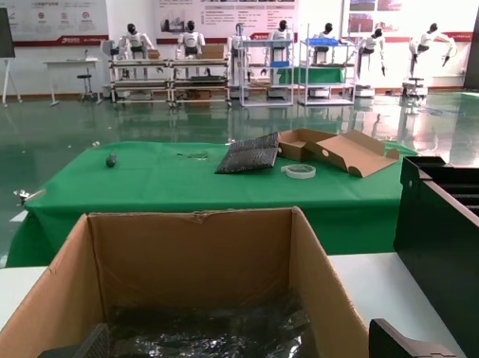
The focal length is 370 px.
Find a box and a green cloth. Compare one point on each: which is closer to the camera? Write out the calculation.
Box: pixel (354, 152), depth ~ 119.3 cm
Green cloth: pixel (349, 210), depth ~ 91.3 cm
Compare the depths: 91.3 < 119.3
Answer: green cloth
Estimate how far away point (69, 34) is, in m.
7.491
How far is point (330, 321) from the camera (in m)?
0.304
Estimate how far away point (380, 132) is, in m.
4.987
